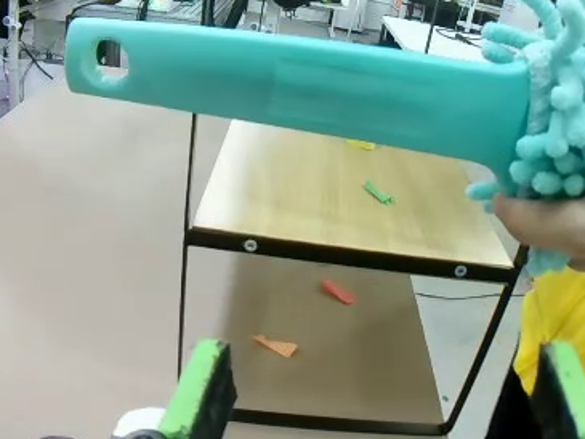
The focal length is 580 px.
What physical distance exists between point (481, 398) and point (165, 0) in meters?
1.985

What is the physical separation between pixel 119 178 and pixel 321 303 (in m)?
0.320

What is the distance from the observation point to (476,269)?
342mm

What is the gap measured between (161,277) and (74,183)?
21.8 centimetres

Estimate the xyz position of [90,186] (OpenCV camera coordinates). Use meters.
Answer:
(-0.249, -0.038, 0.683)

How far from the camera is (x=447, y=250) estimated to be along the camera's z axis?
1.138 ft

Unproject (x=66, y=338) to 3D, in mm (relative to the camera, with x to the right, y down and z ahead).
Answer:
(-191, 102, 459)

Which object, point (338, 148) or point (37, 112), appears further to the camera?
point (37, 112)

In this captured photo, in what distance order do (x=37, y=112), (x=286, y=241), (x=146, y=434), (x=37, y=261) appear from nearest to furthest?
(x=146, y=434) < (x=286, y=241) < (x=37, y=261) < (x=37, y=112)

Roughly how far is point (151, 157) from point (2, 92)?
217.2 centimetres

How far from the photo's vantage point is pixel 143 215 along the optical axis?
2.117ft

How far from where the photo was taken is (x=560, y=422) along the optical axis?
0.108 metres

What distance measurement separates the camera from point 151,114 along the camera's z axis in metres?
0.906

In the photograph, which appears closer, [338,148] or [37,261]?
[338,148]

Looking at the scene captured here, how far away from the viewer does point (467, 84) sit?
161 mm

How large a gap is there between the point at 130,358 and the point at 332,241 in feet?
0.707

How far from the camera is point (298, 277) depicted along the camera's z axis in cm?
58.1

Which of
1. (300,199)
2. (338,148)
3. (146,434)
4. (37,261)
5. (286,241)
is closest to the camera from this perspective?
(146,434)

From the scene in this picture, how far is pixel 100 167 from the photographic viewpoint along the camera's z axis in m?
0.728

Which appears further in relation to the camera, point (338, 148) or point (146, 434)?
point (338, 148)

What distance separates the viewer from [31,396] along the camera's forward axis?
397 millimetres

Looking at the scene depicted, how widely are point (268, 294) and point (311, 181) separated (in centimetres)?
17.8

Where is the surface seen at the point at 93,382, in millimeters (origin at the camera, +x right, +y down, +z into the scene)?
(-156, 127, 423)
